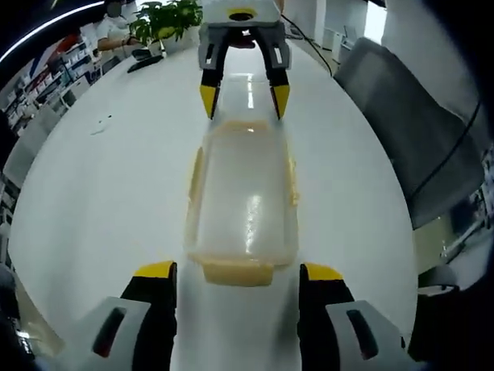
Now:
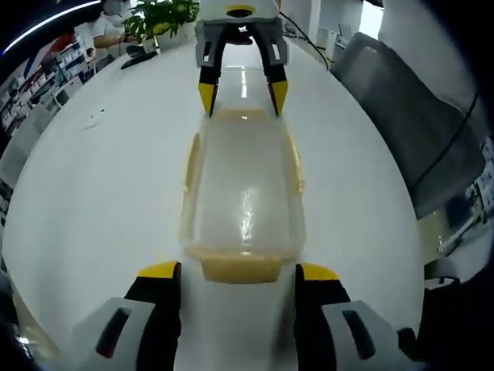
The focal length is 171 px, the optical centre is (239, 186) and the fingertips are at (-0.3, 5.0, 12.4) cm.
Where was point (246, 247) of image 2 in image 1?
[244, 253]
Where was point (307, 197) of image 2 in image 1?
[302, 206]
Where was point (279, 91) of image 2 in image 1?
[281, 96]
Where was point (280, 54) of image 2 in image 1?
[283, 58]
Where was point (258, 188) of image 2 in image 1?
[258, 197]
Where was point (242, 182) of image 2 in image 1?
[243, 192]
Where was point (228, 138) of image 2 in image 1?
[232, 149]
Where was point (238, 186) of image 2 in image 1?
[239, 196]
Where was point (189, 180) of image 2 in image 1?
[193, 191]
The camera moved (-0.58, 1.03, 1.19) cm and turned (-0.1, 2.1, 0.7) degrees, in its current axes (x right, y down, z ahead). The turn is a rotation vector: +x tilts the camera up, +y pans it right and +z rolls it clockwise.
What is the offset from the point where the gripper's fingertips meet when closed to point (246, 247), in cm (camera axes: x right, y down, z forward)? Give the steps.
In image 1: (244, 253)
Lens distortion: small
Without the rotation = (244, 253) rotated by (0.1, -2.1, -0.7) degrees = (239, 253)
Disparity in x = 239 - 246 = -7 px, too small to triangulate
Depth ≈ 14.2 cm
Right of the camera ≈ 0.7 cm
Down from the camera ≈ 5.3 cm
From the fingertips = (right, down, depth) - fingertips = (0.7, 5.3, 14.2) - (-0.3, 5.0, 12.4) = (1.0, 0.3, 1.8) cm
Is that point where the fingertips would close? no
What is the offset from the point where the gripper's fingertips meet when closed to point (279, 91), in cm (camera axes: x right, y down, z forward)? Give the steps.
In image 1: (281, 96)
Lens distortion: too large to triangulate
Depth ≈ 17.9 cm
Right of the camera ≈ 4.8 cm
Down from the camera ≈ -11.4 cm
From the fingertips = (right, down, depth) - fingertips = (4.8, -11.4, 17.9) - (-0.3, 5.0, 12.4) = (5.1, -16.4, 5.5) cm
Is that point where the fingertips would close? no
